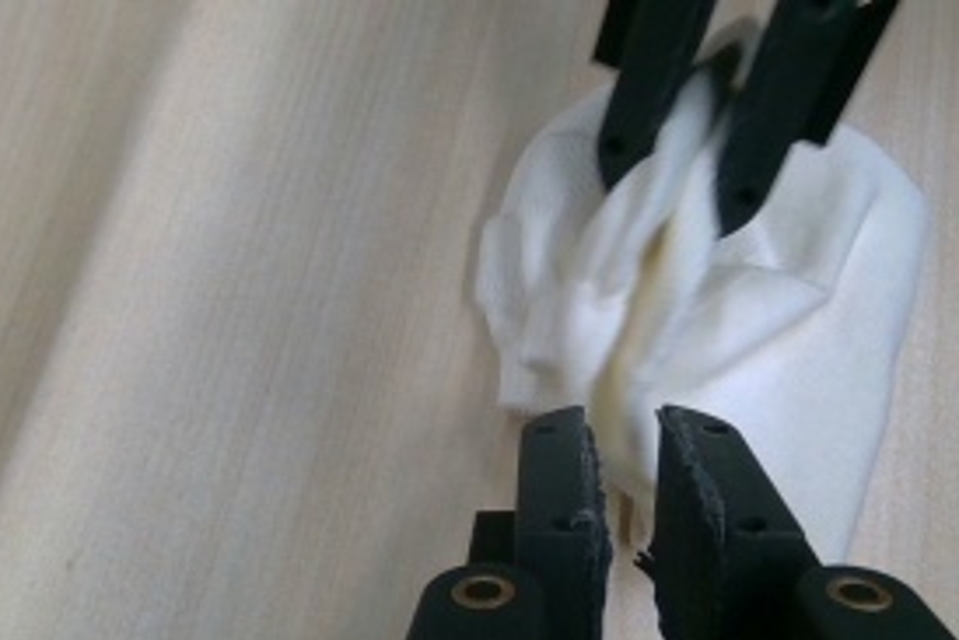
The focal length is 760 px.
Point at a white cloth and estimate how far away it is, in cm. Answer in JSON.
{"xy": [645, 316], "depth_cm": 9.9}
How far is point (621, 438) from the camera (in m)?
0.10
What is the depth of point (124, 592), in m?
0.13
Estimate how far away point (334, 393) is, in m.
0.14
